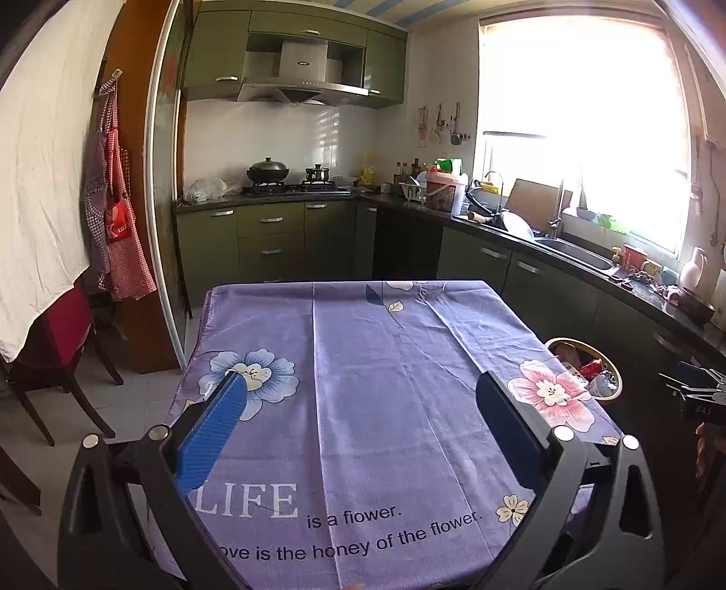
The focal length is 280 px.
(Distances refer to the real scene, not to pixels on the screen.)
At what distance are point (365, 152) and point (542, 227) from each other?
1.753 metres

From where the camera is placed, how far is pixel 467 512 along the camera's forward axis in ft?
0.635

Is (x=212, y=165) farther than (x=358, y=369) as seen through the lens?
Yes

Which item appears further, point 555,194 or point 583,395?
point 555,194

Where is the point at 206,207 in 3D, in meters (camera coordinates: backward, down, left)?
(-1.477, -0.555, 0.955)

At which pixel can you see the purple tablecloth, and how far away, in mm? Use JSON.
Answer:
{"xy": [377, 363], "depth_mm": 403}

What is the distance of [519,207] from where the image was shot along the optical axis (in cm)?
134.2

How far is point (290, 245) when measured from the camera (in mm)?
1859

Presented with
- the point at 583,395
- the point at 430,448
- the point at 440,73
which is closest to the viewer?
the point at 430,448

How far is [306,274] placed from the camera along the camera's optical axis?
201.4cm

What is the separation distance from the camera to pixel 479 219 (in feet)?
3.748

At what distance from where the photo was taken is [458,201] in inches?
52.51

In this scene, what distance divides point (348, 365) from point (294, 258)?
64.05 inches

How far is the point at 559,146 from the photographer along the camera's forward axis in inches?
44.25

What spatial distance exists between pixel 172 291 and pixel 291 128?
1572 mm

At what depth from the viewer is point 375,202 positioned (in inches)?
69.02

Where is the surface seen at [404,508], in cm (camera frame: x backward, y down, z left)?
(-20.3, 19.7, -4.1)

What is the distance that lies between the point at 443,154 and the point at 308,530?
7.104ft
